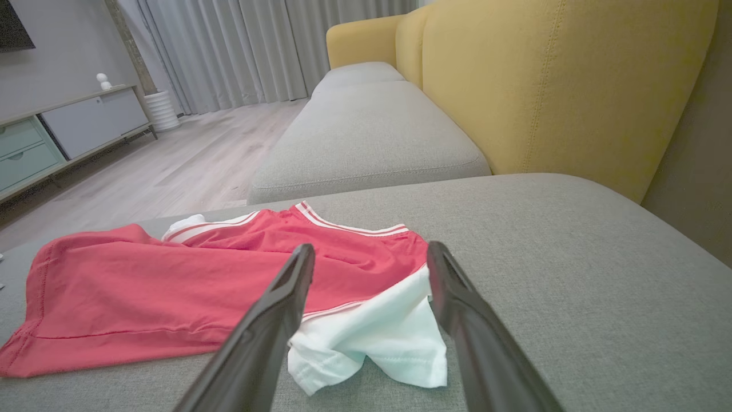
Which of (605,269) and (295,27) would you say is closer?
(605,269)

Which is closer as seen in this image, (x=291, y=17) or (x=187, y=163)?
(x=187, y=163)

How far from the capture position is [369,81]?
147.6 centimetres

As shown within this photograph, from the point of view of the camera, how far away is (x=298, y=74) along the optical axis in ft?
10.780

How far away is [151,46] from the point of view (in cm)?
300.7

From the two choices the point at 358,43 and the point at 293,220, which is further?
the point at 358,43

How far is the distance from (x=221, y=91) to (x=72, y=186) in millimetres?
2085

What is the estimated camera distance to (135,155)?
2.270 m

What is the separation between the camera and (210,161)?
1875 mm

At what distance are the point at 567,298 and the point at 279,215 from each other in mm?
340

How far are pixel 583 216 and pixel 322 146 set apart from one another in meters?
0.539

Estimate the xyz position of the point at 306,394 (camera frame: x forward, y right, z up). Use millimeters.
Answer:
(197, -42, -117)

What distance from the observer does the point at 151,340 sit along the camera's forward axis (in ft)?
0.771

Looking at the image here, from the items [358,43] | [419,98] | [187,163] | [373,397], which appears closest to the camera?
[373,397]

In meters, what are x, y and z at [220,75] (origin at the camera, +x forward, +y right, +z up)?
(3.295, -1.735, 1.832)

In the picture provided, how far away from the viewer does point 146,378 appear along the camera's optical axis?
21.8 centimetres

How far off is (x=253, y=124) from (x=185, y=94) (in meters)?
1.593

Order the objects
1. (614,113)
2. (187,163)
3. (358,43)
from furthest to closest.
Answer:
1. (358,43)
2. (187,163)
3. (614,113)

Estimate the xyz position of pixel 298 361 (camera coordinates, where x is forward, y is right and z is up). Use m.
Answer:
(0.190, -0.046, -0.090)

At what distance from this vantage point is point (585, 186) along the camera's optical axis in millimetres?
409

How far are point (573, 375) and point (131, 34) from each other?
12.654 feet

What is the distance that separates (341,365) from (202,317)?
0.135 metres

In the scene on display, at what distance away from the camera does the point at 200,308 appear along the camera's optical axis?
0.803 ft
